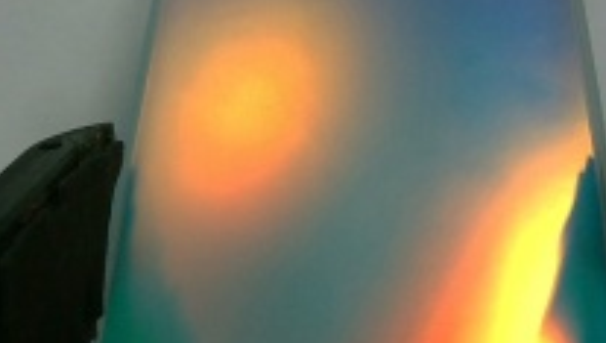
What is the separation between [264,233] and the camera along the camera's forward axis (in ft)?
0.27

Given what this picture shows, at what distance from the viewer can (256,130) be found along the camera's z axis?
0.09 m

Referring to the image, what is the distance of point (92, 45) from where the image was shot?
154mm

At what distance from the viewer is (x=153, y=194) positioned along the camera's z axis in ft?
0.28

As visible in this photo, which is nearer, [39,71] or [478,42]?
[478,42]

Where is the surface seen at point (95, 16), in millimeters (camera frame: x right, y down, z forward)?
(-52, -39, 157)

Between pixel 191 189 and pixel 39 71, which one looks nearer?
pixel 191 189

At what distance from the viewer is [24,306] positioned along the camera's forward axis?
0.07m

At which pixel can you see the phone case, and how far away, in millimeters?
(370, 153), 86 millimeters

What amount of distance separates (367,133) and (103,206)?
38 millimetres

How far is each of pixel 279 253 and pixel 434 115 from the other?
0.03m

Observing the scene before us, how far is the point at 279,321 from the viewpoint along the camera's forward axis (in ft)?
0.26

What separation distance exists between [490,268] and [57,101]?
0.362 feet

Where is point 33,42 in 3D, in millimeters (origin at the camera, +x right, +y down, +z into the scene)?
(-66, -32, 155)

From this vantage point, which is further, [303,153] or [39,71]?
[39,71]

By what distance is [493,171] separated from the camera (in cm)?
8.5

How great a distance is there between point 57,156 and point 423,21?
0.06 metres

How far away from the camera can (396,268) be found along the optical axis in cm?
8.1
